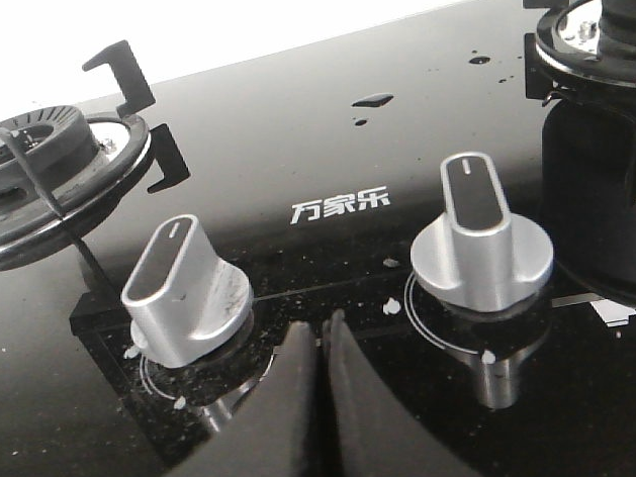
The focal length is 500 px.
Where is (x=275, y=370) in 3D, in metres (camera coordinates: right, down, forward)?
(-0.008, 0.023, 0.090)

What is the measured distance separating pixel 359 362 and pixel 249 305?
8.2 cm

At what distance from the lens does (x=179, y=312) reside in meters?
0.153

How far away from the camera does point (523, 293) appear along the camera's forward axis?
0.466 ft

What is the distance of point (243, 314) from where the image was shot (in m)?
0.166

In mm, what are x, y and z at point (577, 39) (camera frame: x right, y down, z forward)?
(150, -115, 286)

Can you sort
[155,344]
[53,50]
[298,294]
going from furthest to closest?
[53,50]
[298,294]
[155,344]

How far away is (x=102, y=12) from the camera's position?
1.756 feet

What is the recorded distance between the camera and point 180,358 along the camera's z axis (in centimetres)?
15.8

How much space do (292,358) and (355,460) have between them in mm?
31

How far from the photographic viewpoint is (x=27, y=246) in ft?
0.920

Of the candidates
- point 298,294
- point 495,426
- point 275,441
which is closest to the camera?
point 275,441

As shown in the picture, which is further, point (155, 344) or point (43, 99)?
point (43, 99)

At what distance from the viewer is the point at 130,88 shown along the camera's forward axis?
1.225 ft

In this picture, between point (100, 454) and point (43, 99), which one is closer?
point (100, 454)

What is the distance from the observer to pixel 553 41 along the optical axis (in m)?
0.290

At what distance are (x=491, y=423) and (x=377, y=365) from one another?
0.035 meters

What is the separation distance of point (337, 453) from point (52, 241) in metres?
0.257

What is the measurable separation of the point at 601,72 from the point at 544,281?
165mm

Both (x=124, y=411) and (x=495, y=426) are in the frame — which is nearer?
(x=495, y=426)

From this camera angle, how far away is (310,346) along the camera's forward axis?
9.9 cm

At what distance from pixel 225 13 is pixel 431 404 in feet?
1.678

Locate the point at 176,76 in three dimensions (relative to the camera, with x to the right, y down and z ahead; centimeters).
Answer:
(-14.4, -16.5, 50.2)
